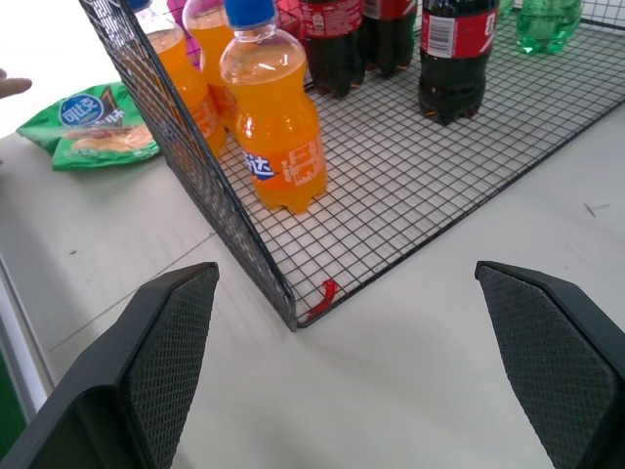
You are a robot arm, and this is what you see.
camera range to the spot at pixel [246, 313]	26.6 centimeters
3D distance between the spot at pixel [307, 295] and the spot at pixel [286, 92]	13.9 centimeters
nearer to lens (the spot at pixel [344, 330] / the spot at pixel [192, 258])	The spot at pixel [344, 330]
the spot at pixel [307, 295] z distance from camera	26.8 centimeters
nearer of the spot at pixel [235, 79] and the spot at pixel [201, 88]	The spot at pixel [235, 79]
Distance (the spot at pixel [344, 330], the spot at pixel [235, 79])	17.6 centimeters
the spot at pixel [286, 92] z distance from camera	25.5 centimeters
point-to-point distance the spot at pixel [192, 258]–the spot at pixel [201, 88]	15.4 centimeters
